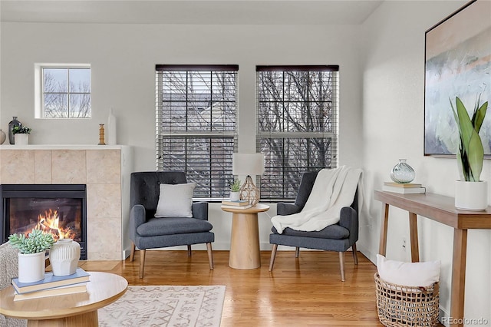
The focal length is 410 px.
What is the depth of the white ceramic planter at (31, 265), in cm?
180.7
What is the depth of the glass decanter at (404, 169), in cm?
307.5
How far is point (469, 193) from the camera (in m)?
2.055
